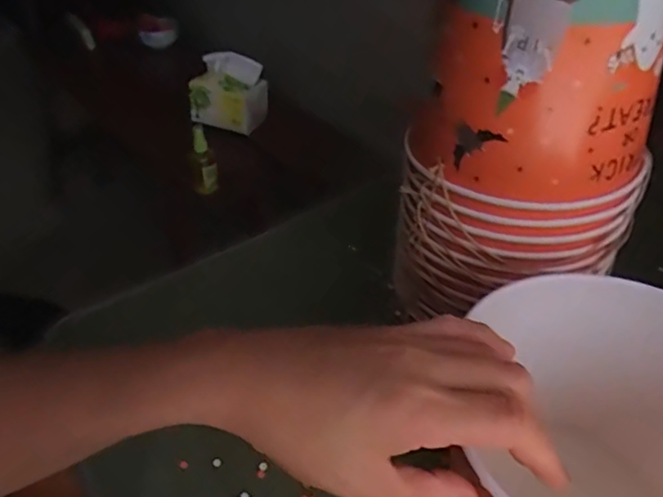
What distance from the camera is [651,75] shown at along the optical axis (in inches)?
13.41

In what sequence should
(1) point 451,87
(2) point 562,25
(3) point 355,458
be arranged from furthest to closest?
(1) point 451,87, (2) point 562,25, (3) point 355,458

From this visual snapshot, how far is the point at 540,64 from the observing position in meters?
0.323

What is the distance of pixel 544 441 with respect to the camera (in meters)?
0.229

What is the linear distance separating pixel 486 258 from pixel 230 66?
87.3 centimetres

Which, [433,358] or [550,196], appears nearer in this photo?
[433,358]

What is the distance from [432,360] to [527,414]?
0.042 m

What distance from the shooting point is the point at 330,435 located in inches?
8.88

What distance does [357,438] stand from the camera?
0.739 feet

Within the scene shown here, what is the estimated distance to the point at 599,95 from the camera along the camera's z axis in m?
0.331

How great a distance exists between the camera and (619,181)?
0.370 meters

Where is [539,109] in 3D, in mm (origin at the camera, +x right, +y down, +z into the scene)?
(120, -80, 335)

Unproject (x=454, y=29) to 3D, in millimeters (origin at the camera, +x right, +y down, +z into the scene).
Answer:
(74, -132, 347)

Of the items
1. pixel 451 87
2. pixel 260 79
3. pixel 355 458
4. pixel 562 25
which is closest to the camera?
pixel 355 458

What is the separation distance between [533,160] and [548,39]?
70 mm

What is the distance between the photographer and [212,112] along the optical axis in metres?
1.121

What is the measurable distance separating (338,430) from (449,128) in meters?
0.223

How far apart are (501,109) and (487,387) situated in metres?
0.178

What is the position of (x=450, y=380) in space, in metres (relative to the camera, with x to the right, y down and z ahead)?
(0.048, 0.054, 0.235)

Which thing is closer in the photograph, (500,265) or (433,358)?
(433,358)

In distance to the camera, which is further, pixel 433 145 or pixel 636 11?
pixel 433 145

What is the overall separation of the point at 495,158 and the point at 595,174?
6.1cm

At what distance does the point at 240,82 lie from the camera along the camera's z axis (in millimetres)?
1089
